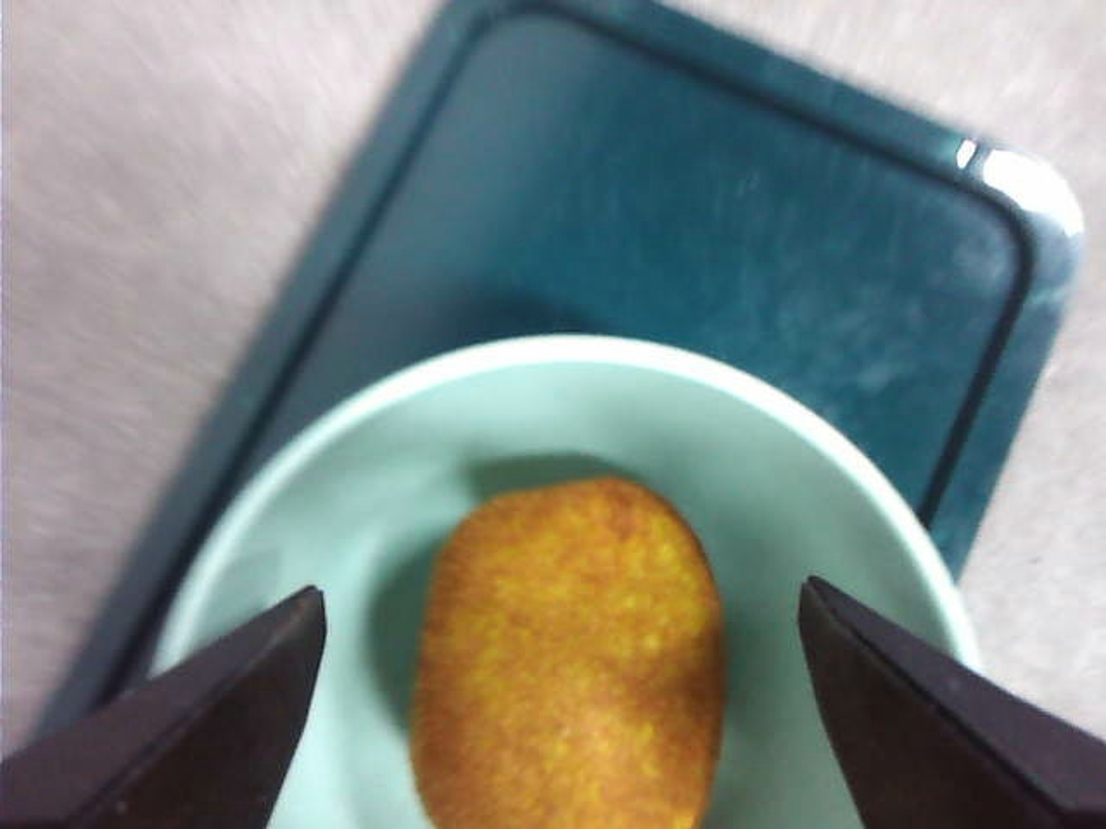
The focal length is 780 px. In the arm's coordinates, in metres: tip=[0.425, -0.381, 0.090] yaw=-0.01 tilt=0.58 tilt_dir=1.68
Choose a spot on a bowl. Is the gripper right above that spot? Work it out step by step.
Bowl: pixel (351, 510)
Spot straight below the gripper: (578, 602)
Offset right in the picture ≈ -0.044 m
Offset up in the picture ≈ 0.018 m
Picture right, in the arm's axes = (cos(yaw), sin(yaw)) = (cos(-0.01), sin(-0.01)) = (1.000, -0.010)
Picture up, in the arm's axes = (-sin(yaw), cos(yaw)) = (0.010, 1.000)
Move = offset right × picture right + offset up × picture up = -0.044 × (1.000, -0.010) + 0.018 × (0.010, 1.000) = (-0.044, 0.018) m
New position = tip + move = (0.425, -0.381) + (-0.044, 0.018) = (0.381, -0.363) m
Length of the move = √((-0.044)² + 0.018²) = 0.048 m
Lined up (within 0.02 m)? 0.048 ≥ 0.02, so no
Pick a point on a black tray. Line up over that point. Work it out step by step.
Black tray: pixel (609, 168)
Spot straight below the gripper: (578, 602)
Offset right in the picture ≈ 0.006 m
Offset up in the picture ≈ 0.101 m
Picture right, in the arm's axes = (cos(yaw), sin(yaw)) = (cos(-0.01), sin(-0.01)) = (1.000, -0.010)
Picture up, in the arm's axes = (-sin(yaw), cos(yaw)) = (0.010, 1.000)
Move = offset right × picture right + offset up × picture up = 0.006 × (1.000, -0.010) + 0.101 × (0.010, 1.000) = (0.007, 0.101) m
New position = tip + move = (0.425, -0.381) + (0.007, 0.101) = (0.432, -0.280) m
Length of the move = √(0.007² + 0.101²) = 0.101 m
Lined up to begin with (within 0.02 m)? 0.101 ≥ 0.02, so no
